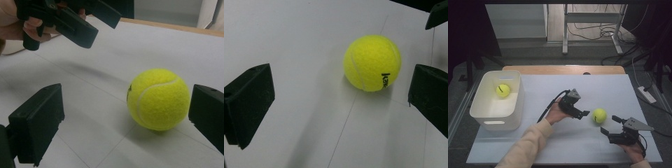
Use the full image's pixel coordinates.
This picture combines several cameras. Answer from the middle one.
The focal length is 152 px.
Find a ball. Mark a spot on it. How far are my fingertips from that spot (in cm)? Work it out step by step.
Where the fingertips would meet: at (338, 77), depth: about 10.8 cm
Ball: at (372, 63), depth: about 15.3 cm
Forward = object depth - fingertip depth = 15.3 - 10.8 = 4.5 cm
Right of the fingertips: about 3.7 cm
Down from the fingertips: about -1.6 cm
Total distance = sqrt(forward^2 + right^2 + down^2) = sqrt(4.5^2 + 3.7^2 + (-1.6)^2) = 6.0 cm
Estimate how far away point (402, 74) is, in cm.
22.6
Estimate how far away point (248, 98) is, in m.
0.070
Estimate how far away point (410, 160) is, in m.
0.162
